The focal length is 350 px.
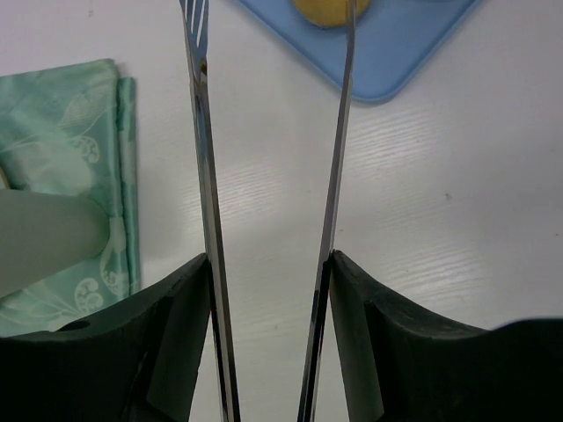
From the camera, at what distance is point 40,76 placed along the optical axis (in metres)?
0.329

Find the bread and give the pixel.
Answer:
(330, 10)

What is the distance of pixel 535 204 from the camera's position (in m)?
0.275

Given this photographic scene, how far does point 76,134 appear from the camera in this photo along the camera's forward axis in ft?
1.071

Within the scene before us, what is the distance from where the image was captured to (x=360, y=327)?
84mm

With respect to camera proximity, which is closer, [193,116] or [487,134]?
[487,134]

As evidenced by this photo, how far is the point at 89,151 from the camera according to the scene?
12.79 inches

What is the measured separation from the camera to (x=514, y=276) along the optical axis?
281 millimetres

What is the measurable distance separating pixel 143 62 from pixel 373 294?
317mm

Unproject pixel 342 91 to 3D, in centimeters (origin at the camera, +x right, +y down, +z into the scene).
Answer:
(5.0, -10.2, 29.2)

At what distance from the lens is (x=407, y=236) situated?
292mm

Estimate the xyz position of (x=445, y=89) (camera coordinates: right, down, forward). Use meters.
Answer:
(0.132, -0.101, 0.280)

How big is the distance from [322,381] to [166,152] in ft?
0.830

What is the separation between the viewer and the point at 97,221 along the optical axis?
0.315 metres

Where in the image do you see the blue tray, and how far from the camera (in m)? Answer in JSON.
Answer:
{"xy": [396, 53], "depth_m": 0.282}

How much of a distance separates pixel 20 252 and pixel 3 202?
0.115 ft

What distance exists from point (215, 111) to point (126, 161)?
0.096 m

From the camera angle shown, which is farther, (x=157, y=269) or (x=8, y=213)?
(x=157, y=269)

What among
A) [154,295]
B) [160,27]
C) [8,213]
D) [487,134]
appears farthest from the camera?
[160,27]
